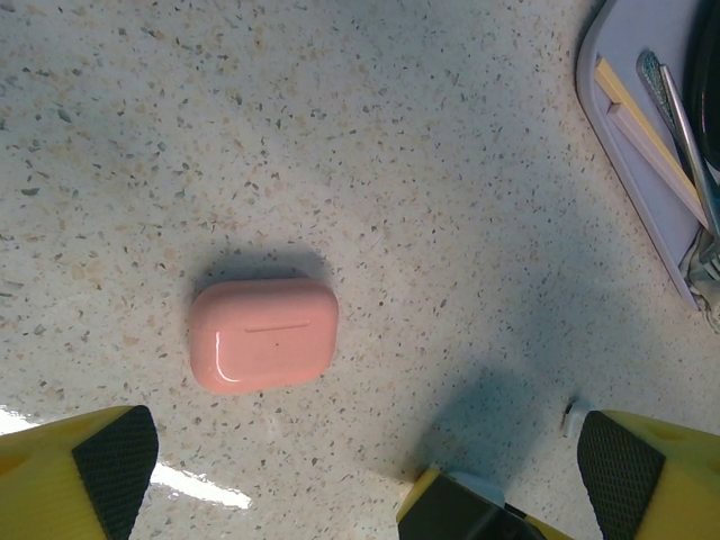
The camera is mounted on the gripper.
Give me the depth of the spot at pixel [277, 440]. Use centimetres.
The camera is 20 cm from the spot at pixel [277, 440].
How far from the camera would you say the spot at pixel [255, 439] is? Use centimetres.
Looks like 20 cm.
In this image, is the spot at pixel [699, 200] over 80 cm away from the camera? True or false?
false
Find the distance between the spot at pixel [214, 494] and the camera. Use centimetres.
The spot at pixel [214, 494] sits about 19 cm away.
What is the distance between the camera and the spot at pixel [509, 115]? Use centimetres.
Somewhere near 23 cm.
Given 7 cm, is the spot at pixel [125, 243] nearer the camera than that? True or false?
false
